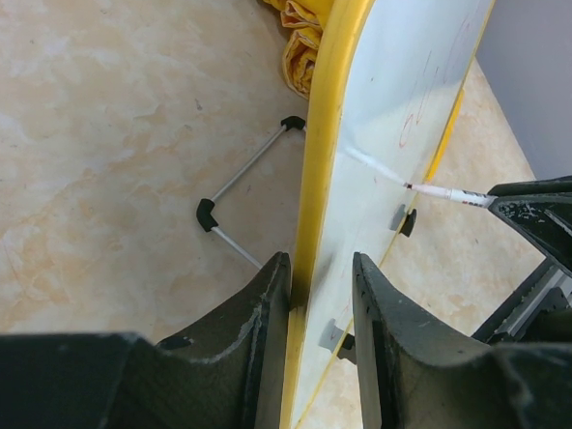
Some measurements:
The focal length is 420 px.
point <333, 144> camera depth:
9.7 centimeters
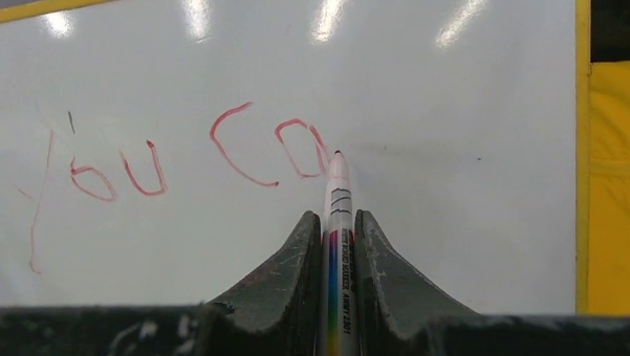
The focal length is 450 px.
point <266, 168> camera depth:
22.7 centimeters
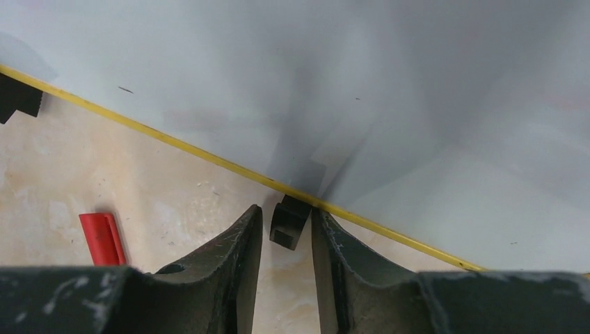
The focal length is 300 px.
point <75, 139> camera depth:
16.6 centimeters
